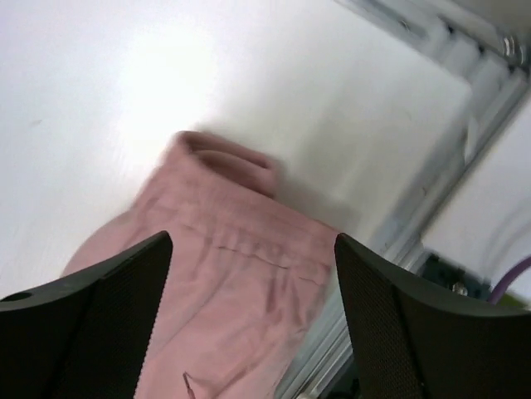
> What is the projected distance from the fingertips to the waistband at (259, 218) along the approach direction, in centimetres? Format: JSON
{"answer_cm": 6.2}
